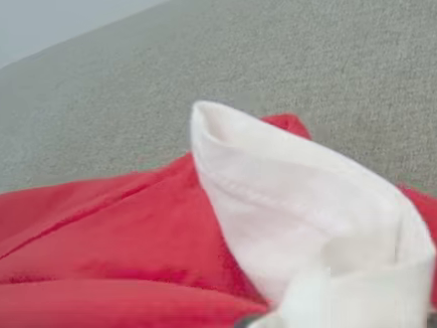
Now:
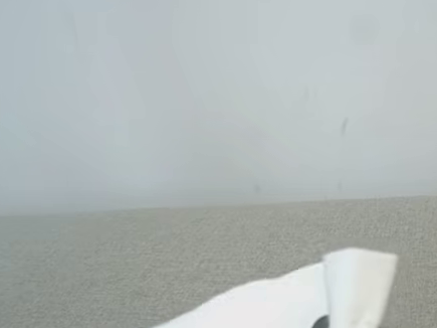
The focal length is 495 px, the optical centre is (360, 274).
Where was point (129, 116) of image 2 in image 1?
out of view
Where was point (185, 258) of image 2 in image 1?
out of view
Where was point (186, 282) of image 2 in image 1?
out of view
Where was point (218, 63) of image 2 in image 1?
out of view
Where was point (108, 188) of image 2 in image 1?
out of view
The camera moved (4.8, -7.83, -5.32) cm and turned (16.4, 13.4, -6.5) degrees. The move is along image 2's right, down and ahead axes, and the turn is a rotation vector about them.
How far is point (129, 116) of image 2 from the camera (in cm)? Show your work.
Same point in image 1: out of view, so can't triangulate
Estimated depth ~ 54.5 cm
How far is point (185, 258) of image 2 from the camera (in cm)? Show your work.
Same point in image 1: out of view, so can't triangulate
Estimated depth ~ 35.6 cm
